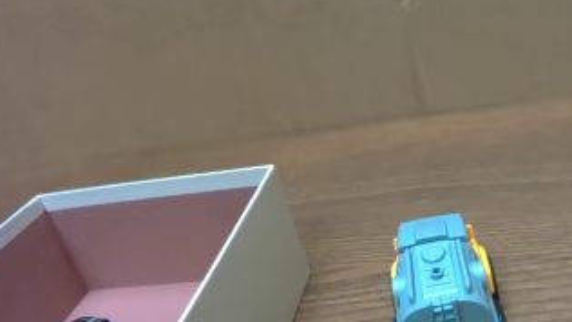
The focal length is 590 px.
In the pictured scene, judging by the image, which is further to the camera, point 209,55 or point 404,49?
point 209,55

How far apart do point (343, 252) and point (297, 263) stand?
0.154ft

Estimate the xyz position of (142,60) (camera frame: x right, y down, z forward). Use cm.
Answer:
(-15.9, -11.4, 69.6)

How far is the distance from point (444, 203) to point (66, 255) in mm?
298

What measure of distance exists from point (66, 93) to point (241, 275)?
49.7cm

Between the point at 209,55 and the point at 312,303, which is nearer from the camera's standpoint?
the point at 312,303

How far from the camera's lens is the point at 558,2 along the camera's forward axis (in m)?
0.521

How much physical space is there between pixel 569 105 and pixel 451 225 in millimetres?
313

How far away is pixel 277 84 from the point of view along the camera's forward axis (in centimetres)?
65.9

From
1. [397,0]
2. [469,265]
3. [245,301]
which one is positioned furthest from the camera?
[397,0]

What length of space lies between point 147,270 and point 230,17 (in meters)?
0.288

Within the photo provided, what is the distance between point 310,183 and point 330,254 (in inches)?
4.85

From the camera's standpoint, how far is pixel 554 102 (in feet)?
1.867

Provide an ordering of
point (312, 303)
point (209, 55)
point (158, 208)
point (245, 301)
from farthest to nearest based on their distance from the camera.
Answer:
point (209, 55) > point (158, 208) > point (312, 303) > point (245, 301)

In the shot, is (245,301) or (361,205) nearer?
(245,301)

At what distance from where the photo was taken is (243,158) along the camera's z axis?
66.8 centimetres

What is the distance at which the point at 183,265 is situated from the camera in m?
0.468

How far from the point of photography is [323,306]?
0.404m

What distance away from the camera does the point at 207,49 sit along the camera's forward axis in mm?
664

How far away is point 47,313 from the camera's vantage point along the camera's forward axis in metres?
0.467

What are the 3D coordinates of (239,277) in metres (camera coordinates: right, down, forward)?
(-0.024, 0.064, 0.336)

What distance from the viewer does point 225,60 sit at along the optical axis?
663mm

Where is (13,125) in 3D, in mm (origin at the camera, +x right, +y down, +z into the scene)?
(-336, -46, 802)
